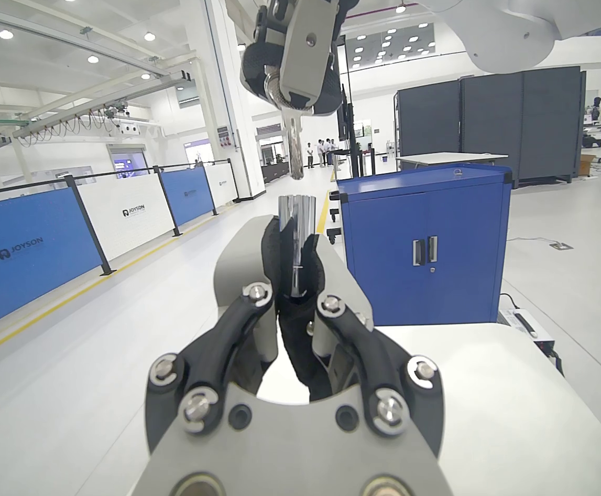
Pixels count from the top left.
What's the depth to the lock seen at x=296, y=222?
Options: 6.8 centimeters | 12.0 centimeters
12.0 centimeters

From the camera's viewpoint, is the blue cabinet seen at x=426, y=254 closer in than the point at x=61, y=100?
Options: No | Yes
Yes

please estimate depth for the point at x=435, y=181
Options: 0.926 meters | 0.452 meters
0.926 meters

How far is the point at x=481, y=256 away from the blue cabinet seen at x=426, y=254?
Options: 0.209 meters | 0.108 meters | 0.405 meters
0.209 meters

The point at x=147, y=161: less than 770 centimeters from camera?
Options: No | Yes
Yes

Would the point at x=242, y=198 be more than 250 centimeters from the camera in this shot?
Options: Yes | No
Yes

